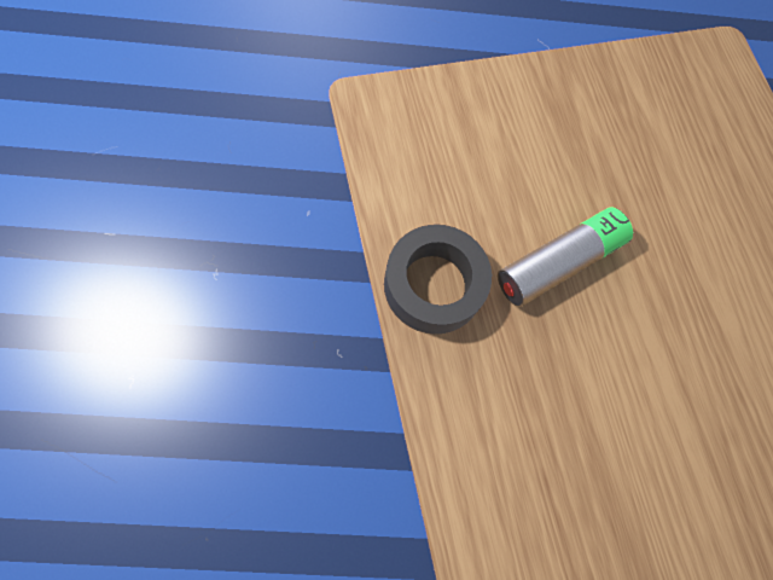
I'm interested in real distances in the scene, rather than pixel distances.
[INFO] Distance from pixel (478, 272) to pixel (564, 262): 4 centimeters
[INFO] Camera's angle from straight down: 19 deg
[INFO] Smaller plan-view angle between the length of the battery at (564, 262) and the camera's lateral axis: 31 deg
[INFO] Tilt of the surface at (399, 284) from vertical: 90 deg
